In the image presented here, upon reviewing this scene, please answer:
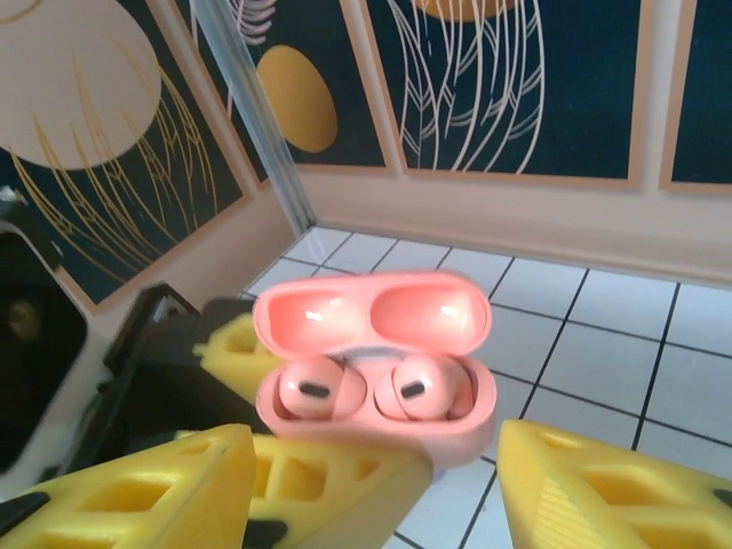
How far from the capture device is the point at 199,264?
0.780 meters

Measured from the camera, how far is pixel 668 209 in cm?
51.8

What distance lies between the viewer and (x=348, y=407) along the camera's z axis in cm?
11.0

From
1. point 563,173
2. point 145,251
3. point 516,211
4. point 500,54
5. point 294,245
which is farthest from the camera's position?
point 294,245

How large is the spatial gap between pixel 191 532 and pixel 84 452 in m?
0.075

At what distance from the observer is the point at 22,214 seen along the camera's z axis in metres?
0.112

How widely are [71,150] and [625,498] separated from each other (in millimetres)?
719

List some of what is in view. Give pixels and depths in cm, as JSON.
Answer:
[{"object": "case", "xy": [378, 430], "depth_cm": 10.7}]

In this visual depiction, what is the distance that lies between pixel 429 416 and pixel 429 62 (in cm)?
56.4

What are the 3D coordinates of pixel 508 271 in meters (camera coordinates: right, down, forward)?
(0.198, -0.011, 0.628)

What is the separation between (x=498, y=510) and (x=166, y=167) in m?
0.653

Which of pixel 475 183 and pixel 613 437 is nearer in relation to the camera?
pixel 613 437

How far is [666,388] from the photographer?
1.432 ft

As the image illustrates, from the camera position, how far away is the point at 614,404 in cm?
43.9

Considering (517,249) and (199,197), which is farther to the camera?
(199,197)

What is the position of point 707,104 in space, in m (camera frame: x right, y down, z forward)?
(0.332, -0.170, 0.435)

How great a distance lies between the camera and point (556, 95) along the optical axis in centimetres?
50.9

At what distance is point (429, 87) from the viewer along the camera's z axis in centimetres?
59.6
